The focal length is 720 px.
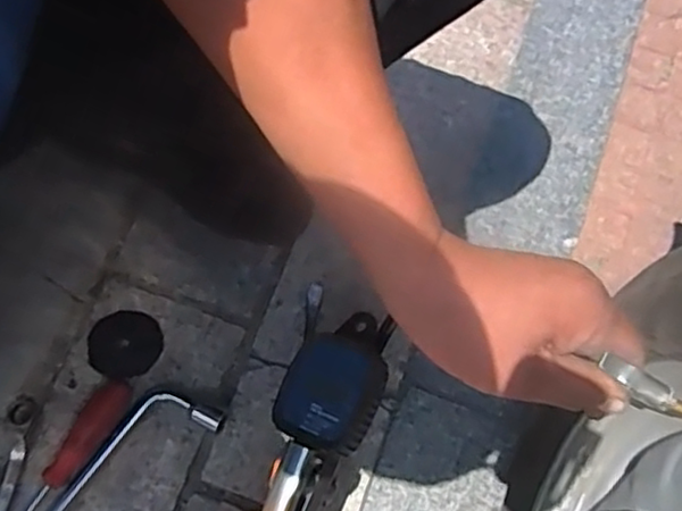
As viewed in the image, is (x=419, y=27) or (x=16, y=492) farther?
(x=16, y=492)

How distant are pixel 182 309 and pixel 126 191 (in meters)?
0.138

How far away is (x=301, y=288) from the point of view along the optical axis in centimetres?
72.6

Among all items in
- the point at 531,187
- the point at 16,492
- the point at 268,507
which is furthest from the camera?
the point at 531,187

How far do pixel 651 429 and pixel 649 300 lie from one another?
0.088 meters

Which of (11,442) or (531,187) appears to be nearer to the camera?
(11,442)

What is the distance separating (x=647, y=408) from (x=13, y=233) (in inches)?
22.98

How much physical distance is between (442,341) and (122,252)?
1.471ft

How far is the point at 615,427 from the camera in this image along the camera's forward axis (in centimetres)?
46.8

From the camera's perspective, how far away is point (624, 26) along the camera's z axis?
82.4 centimetres

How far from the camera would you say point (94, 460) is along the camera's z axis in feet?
2.156

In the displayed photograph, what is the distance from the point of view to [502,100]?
0.796 metres

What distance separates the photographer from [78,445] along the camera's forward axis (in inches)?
25.23

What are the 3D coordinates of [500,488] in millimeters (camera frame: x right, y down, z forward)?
(149, 218, 676)

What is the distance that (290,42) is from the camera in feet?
1.052

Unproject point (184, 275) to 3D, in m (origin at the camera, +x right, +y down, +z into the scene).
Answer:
(-0.155, 0.020, 0.719)

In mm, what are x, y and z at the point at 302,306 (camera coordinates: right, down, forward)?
(-38, 50, 721)

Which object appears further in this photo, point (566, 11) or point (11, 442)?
point (566, 11)

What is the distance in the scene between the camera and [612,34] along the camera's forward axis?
822mm

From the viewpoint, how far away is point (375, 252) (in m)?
0.360

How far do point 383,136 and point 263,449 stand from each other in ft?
1.368

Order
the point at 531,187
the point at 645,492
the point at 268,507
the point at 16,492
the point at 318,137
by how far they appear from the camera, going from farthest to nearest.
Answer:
the point at 531,187
the point at 16,492
the point at 268,507
the point at 645,492
the point at 318,137

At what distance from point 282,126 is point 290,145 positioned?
0.010m
